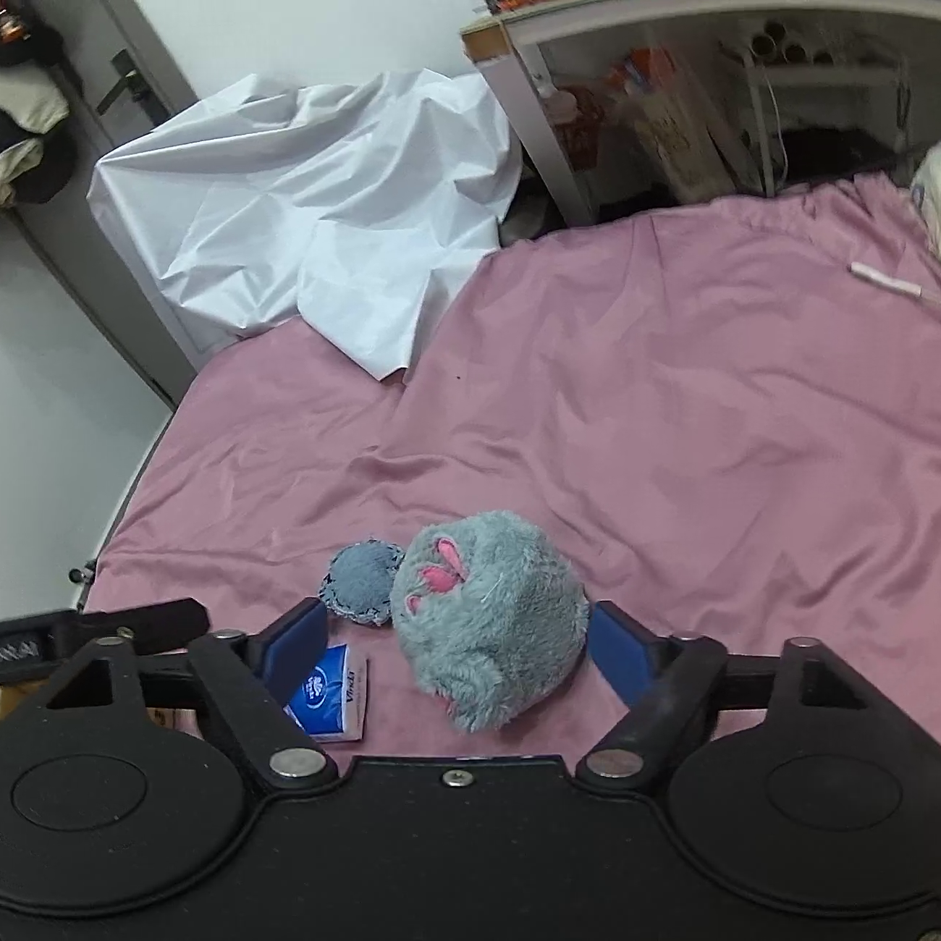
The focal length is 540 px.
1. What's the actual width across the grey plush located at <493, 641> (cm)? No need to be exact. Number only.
8
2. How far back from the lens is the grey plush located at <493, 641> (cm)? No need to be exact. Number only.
20
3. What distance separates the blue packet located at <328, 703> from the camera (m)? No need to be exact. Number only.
0.26
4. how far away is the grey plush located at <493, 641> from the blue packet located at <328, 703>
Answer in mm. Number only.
113
